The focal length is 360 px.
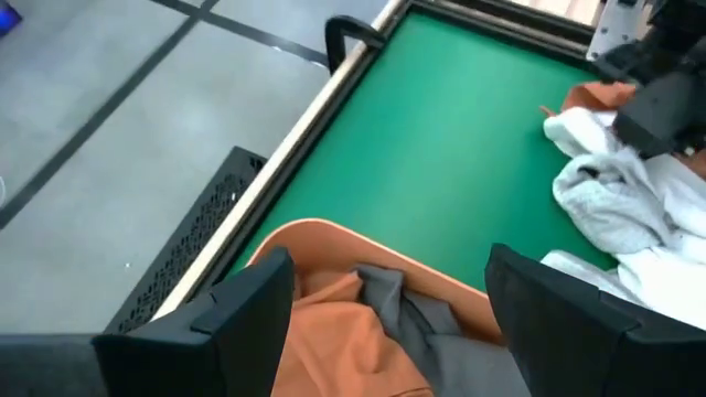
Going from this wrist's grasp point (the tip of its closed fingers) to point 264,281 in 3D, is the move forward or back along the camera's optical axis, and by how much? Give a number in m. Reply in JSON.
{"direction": "back", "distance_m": 0.030}

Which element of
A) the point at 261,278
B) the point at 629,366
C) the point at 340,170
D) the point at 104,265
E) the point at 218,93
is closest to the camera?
the point at 629,366

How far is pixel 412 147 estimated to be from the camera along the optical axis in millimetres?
491

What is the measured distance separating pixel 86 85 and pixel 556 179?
7.243 ft

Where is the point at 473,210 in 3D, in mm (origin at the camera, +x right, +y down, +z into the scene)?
(147, 10, 447)

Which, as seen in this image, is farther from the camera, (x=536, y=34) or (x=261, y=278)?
(x=536, y=34)

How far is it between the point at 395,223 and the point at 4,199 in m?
1.91

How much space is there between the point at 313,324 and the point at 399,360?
0.260 feet

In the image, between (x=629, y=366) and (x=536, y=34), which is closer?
(x=629, y=366)

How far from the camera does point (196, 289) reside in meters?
0.41

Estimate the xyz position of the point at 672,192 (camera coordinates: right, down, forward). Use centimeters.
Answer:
(32.3, -1.0, 36.1)

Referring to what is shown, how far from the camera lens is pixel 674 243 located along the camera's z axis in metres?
0.35

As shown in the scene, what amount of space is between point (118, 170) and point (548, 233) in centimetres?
173.9

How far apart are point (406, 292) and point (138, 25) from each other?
7.775 feet

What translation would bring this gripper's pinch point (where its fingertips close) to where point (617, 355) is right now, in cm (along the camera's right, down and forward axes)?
(3.3, 0.6, -5.1)

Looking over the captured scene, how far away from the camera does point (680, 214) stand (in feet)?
1.14

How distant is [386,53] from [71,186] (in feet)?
5.36

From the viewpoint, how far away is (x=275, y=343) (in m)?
0.09

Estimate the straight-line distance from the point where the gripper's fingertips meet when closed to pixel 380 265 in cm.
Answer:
22.8

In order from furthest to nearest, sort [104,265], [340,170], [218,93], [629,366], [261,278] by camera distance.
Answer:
[218,93], [104,265], [340,170], [261,278], [629,366]

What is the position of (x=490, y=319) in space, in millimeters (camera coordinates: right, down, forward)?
(117, 102, 311)

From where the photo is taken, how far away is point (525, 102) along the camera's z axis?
0.52 meters

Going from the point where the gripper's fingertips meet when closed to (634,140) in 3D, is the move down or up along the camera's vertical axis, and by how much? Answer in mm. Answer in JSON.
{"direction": "up", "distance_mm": 74}

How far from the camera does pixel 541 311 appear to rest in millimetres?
78

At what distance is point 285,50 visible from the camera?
1.88 meters

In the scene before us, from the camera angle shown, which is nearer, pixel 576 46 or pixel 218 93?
pixel 576 46

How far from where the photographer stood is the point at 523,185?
18.03 inches
